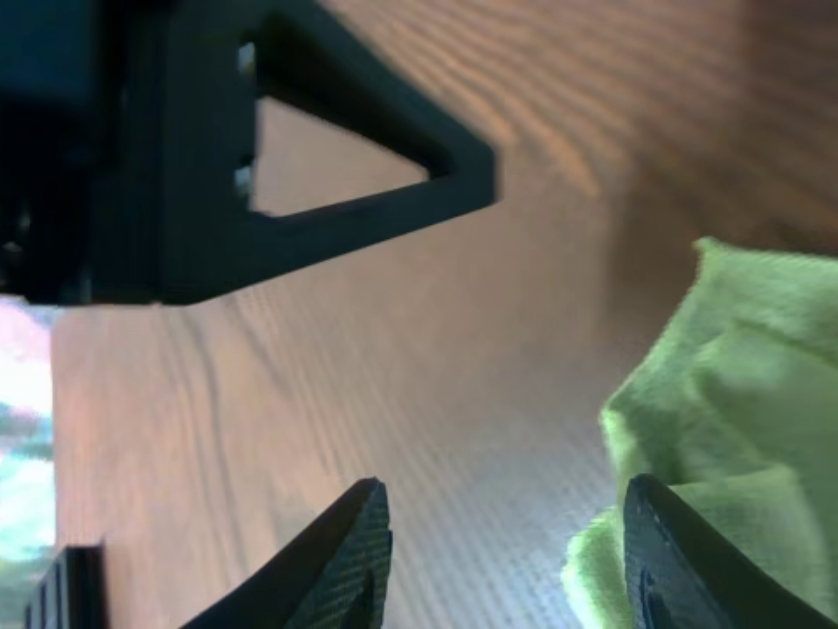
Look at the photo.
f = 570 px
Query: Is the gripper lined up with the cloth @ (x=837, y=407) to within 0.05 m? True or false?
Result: false
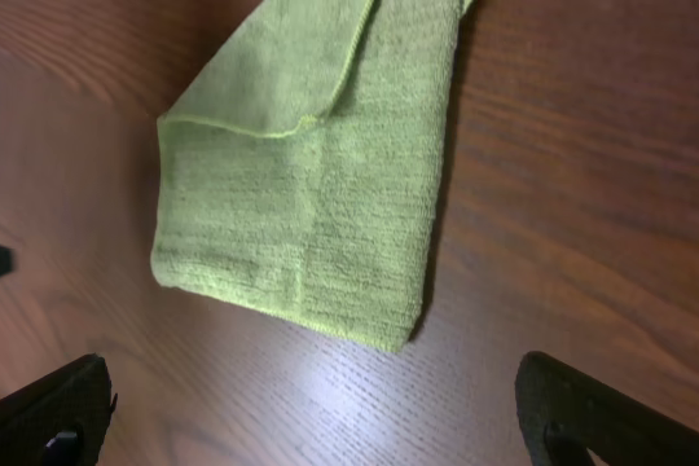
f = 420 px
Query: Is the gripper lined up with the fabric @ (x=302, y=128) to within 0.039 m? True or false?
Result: true
